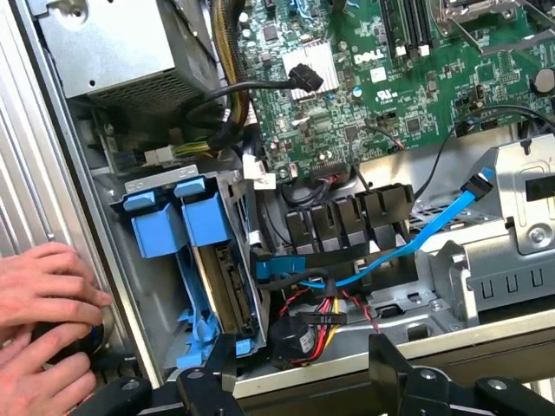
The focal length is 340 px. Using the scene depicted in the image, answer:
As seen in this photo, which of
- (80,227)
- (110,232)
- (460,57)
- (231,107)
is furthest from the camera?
(80,227)

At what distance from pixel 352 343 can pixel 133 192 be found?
16.9 centimetres

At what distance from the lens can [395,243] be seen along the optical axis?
10.17 inches

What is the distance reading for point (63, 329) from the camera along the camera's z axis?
334 millimetres

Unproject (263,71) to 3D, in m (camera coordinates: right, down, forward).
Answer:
(-0.013, -0.132, 0.318)

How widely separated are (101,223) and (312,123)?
209mm

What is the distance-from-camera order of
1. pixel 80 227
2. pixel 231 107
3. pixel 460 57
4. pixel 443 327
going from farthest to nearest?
pixel 80 227, pixel 460 57, pixel 231 107, pixel 443 327

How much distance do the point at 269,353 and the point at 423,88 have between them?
27.0cm

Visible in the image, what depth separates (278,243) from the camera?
1.129 ft

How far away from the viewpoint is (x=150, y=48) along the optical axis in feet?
0.58

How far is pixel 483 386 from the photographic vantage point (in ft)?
0.29

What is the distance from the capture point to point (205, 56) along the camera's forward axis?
28.6 cm

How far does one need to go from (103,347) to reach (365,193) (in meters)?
0.34

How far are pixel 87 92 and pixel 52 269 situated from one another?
0.777 ft

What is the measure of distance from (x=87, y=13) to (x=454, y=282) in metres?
0.27

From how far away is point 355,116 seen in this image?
32.3 centimetres

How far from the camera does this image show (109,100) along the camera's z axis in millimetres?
205

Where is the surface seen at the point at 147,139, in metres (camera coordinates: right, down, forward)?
(-0.097, -0.054, 0.255)

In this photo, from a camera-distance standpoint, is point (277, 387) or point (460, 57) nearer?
point (277, 387)

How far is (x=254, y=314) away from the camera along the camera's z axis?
0.716 feet

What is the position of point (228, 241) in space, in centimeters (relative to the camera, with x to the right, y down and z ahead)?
(-3.0, 1.8, 21.1)

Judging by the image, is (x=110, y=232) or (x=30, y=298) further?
(x=30, y=298)

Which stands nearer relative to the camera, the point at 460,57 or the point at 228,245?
the point at 228,245
